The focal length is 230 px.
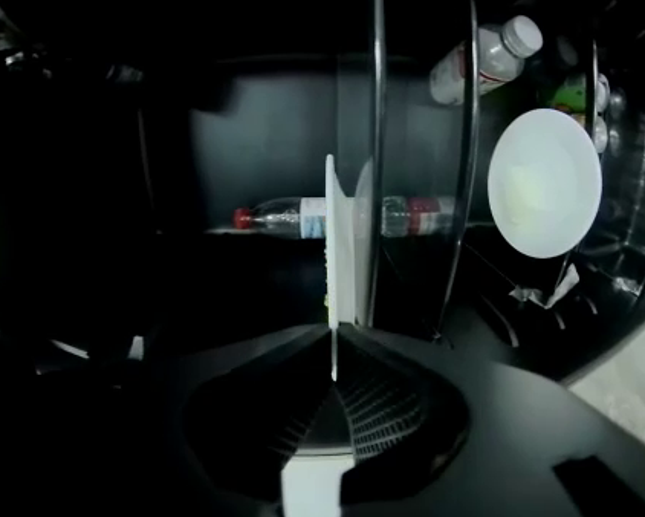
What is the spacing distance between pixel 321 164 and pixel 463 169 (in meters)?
0.252

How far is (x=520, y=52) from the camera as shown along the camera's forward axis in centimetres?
12.1

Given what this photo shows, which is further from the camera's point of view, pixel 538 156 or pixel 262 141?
pixel 262 141

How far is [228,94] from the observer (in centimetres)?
28.4

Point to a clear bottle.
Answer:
(277,217)

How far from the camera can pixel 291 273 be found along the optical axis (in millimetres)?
305

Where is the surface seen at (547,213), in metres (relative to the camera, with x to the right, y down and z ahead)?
(0.225, -0.034, 0.170)

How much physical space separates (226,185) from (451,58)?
384mm

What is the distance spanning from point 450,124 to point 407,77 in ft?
0.339

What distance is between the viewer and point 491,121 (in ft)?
0.931

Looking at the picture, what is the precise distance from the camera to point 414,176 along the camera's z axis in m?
0.334

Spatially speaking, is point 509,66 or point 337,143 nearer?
point 509,66

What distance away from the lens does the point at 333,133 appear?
31.6 centimetres

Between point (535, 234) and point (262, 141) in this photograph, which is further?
point (262, 141)

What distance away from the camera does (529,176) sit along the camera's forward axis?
18.2 cm

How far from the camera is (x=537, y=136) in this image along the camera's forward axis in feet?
0.521

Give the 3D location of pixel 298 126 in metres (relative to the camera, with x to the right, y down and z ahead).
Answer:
(-0.038, -0.197, 0.311)

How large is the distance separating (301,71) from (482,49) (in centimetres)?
24.4
